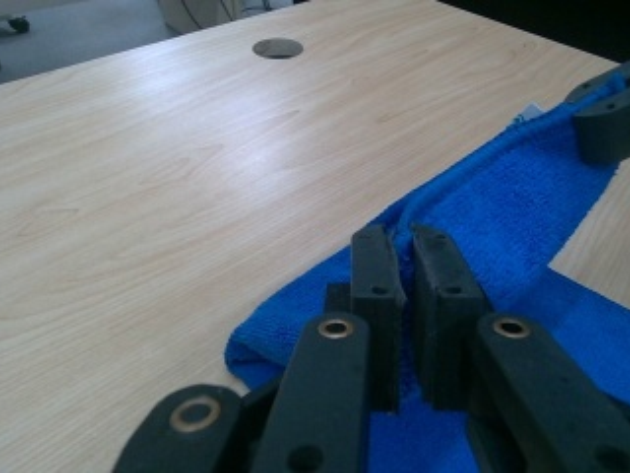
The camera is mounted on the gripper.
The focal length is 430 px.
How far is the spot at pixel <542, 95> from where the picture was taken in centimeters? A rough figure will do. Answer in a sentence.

Measured from the camera, the spot at pixel <542, 95> is 36 centimetres away.

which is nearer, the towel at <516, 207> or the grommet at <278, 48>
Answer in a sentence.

Weighing the towel at <516, 207> against the grommet at <278, 48> for camera distance, the nearer is the towel.

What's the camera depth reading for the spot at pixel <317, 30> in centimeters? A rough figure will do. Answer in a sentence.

The camera's distance to the spot at pixel <317, 30> comes out to 46 centimetres.

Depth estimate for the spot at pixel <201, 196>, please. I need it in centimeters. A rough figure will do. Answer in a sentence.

The camera sees the spot at pixel <201, 196> at a depth of 27 centimetres.

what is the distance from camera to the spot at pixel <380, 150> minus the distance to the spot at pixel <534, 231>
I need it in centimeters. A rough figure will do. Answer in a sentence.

The difference in camera distance, the spot at pixel <380, 150> minus the spot at pixel <534, 231>, is 17 centimetres.

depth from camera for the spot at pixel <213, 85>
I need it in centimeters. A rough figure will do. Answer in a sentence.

The spot at pixel <213, 85> is at a depth of 37 centimetres.

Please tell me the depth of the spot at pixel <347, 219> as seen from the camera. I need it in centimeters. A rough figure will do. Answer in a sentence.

The depth at the spot at pixel <347, 219> is 26 centimetres.

